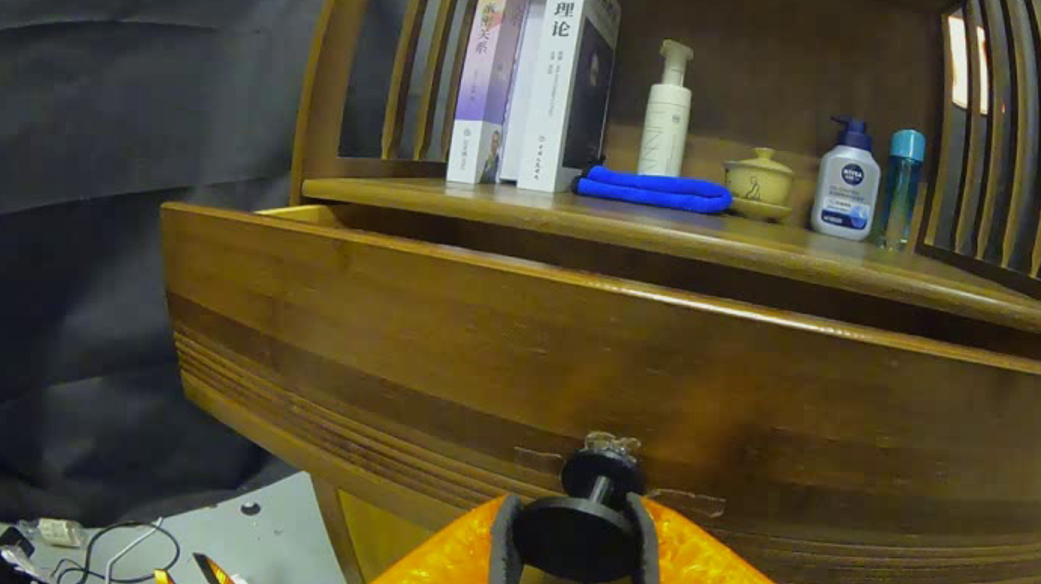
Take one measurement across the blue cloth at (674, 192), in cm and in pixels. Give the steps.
Real size ~ 13.3 cm
Endpoints: (578, 179), (731, 200)
Size in the image = sqrt((731 - 578)**2 + (200 - 179)**2) = 154 px
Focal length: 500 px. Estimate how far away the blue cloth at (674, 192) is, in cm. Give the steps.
Distance = focal length * real size / size in the image = 500 * 13.3 / 154 = 43.2 cm
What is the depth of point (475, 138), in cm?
38.7
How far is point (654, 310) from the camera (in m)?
0.134
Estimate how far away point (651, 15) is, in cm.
50.1
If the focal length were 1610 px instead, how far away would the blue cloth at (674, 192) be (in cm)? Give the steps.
Distance = focal length * real size / size in the image = 1610 * 13.3 / 154 = 139.0 cm
